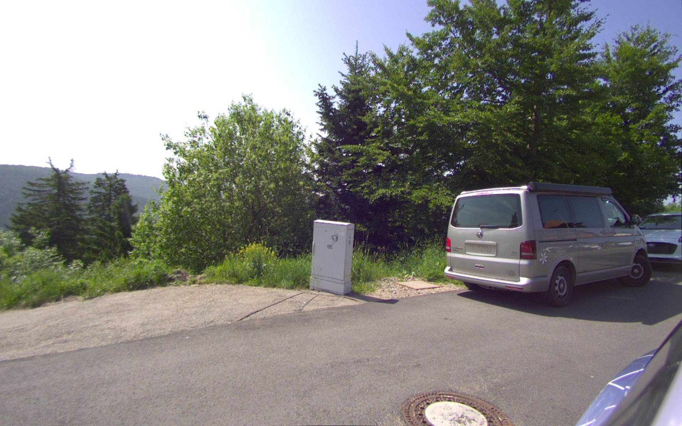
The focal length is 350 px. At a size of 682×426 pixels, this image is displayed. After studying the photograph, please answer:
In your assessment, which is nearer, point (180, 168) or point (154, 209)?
point (154, 209)

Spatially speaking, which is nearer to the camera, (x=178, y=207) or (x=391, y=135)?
(x=178, y=207)

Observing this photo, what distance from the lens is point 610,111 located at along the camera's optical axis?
1421 centimetres

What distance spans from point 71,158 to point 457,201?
194 ft

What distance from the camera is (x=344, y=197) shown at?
15.5 metres

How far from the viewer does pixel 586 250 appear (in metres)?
6.14

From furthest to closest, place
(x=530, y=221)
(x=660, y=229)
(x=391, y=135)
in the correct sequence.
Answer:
1. (x=391, y=135)
2. (x=660, y=229)
3. (x=530, y=221)

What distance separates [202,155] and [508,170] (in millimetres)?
9419

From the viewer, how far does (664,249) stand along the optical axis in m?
9.11

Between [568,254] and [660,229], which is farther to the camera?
[660,229]

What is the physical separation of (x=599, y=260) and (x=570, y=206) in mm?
1209

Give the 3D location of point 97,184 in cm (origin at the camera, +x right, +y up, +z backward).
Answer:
(-3437, 336, -5074)

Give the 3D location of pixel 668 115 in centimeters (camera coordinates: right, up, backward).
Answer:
(1301, 352, -1381)

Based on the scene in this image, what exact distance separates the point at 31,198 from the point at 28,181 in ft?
7.93

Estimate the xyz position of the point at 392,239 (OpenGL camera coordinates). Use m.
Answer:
(2.48, -1.29, -15.55)

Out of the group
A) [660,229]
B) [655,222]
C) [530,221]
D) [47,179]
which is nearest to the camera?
[530,221]

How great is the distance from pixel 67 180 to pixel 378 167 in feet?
188

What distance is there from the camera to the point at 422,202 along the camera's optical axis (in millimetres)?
11376

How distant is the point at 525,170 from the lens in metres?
10.9

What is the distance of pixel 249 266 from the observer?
7889mm

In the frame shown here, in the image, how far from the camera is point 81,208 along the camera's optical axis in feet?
166

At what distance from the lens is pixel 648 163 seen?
14.0 metres

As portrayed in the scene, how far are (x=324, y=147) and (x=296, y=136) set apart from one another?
1.17m
